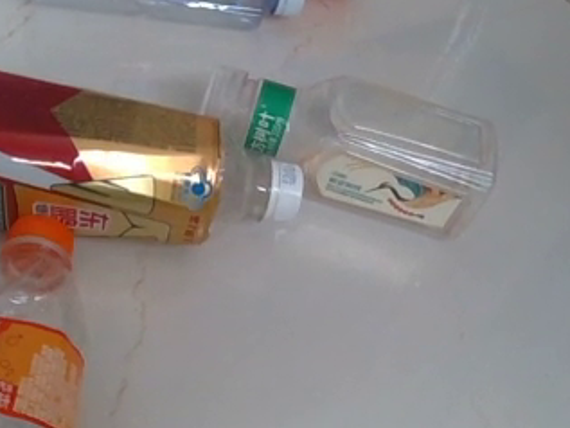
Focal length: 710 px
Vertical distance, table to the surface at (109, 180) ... 5 cm.
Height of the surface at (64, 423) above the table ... 4 cm.
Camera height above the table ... 29 cm.
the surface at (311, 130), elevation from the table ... 4 cm.
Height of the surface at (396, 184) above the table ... 4 cm.
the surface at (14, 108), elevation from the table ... 6 cm.
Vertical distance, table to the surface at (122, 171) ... 6 cm.
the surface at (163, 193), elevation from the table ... 5 cm.
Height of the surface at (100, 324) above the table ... 0 cm.
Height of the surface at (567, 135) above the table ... 0 cm.
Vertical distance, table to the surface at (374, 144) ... 5 cm.
